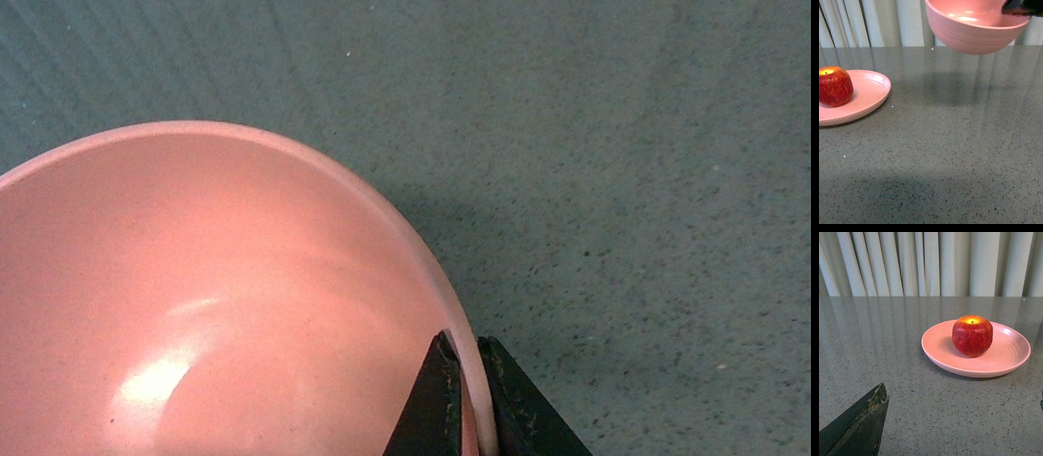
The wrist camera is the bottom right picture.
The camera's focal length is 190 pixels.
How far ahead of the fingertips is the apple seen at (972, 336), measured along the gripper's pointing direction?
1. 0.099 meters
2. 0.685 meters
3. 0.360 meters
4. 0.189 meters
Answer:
4
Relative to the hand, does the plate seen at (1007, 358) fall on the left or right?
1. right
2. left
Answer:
1
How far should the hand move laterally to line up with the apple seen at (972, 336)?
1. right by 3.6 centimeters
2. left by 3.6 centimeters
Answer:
1
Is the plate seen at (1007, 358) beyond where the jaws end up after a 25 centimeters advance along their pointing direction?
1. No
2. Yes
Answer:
1
